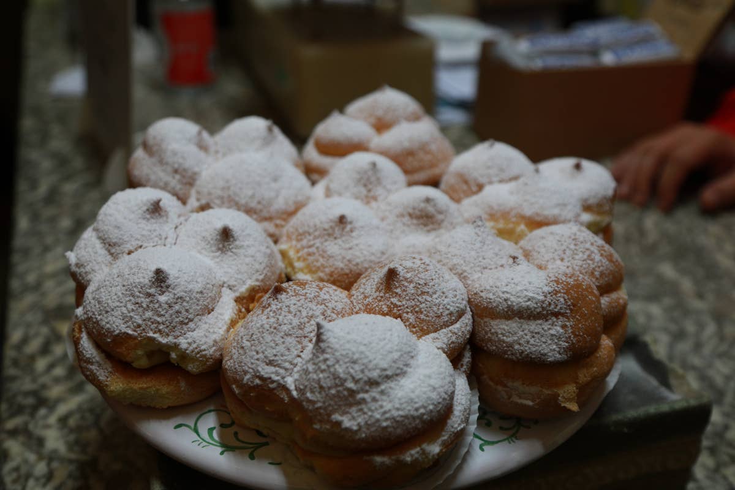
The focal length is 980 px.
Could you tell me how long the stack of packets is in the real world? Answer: My estimate is 6.5 inches.
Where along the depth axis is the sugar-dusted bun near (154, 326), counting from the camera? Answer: That's 18.3 inches.
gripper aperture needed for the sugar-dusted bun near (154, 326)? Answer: Somewhere near 3.2 inches.
